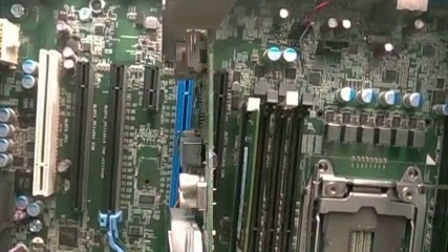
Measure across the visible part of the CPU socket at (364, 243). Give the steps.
Actual span ≈ 7.6 cm
Edges: (299, 239), (419, 248)
Span in the image = √((419 − 299)² + (248 − 239)²) = 120 px
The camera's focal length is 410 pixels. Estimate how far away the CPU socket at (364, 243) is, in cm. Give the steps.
Depth = focal length × actual span / span in the image = 410 × 7.6 / 120 = 26.0 cm
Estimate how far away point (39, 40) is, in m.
0.251
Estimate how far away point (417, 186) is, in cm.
25.1
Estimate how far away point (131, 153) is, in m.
0.255
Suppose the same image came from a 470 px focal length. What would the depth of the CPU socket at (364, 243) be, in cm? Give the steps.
Depth = focal length × actual span / span in the image = 470 × 7.6 / 120 = 29.8 cm
